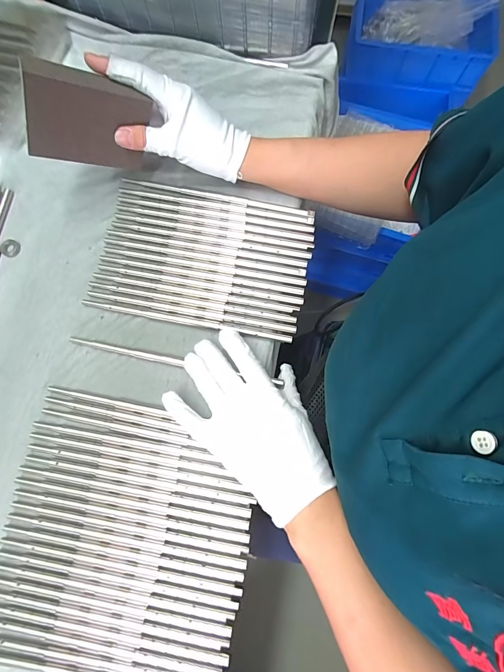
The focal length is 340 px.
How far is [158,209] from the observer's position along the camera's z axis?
0.368 meters

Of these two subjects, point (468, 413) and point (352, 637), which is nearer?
point (468, 413)

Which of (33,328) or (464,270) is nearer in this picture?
(464,270)

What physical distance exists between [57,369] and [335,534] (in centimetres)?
28.8

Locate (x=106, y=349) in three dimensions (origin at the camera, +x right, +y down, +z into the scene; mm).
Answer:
(-143, 13, 338)

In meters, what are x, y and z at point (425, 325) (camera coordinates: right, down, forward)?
(0.099, -0.006, 0.195)

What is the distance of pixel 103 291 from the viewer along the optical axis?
13.81 inches

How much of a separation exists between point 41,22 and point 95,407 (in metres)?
0.456

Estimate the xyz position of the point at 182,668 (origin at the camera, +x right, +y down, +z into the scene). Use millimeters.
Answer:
(-55, 265, 273)

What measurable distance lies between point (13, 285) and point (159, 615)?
1.118 feet

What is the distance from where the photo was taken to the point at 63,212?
1.234 ft

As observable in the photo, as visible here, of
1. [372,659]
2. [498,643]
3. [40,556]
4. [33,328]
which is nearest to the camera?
[498,643]

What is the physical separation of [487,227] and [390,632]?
0.260m

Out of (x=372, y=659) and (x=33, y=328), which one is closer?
(x=372, y=659)

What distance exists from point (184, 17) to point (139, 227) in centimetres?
24.4

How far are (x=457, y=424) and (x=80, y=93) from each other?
355 millimetres

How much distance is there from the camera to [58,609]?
28.4cm

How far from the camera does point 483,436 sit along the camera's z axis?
0.533ft

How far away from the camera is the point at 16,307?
0.354m

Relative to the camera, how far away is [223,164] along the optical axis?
332 millimetres

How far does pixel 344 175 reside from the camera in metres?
0.332

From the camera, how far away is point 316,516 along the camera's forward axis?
9.88 inches

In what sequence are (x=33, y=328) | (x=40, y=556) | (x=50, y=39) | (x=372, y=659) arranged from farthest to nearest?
1. (x=50, y=39)
2. (x=33, y=328)
3. (x=40, y=556)
4. (x=372, y=659)
